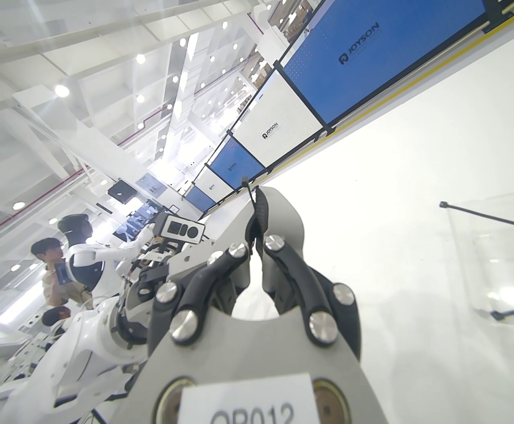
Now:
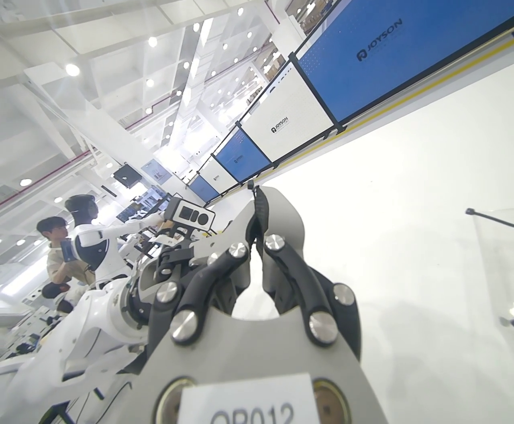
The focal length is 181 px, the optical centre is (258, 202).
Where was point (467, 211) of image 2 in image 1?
[441, 204]
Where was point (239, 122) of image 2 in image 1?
[230, 130]
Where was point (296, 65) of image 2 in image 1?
[281, 72]
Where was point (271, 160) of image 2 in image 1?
[265, 166]
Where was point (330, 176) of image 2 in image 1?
[318, 177]
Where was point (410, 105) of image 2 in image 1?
[394, 103]
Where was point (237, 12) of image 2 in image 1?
[221, 25]
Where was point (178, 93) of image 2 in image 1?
[169, 106]
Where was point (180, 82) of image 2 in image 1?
[170, 96]
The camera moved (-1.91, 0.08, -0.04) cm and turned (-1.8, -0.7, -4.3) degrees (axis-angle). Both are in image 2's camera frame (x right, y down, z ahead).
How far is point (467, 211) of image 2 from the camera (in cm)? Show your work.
In image 1: (441, 204)
Lens distortion: small
With the camera's turn undone = (441, 204) rotated by (1.8, 0.7, 4.3) degrees = (445, 212)
Parallax in x = 445 - 467 = -22 px
Pixels from centre = 445 - 258 = 187 px
Depth = (focal length * move right - pixels from centre * move ahead) / parallax = (181 * (-1.91) - 187 * (-0.04)) / (-22) = (-345.71 - (-7.48)) / (-22) = -338.23 / (-22) = 15.4 cm
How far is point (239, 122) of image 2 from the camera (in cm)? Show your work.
In image 1: (230, 130)
Lens distortion: small
With the camera's turn undone = (230, 130) rotated by (1.8, 0.7, 4.3) degrees = (238, 122)
Parallax in x = 238 - 239 = -1 px, too small to triangulate
Depth ~ 303.6 cm
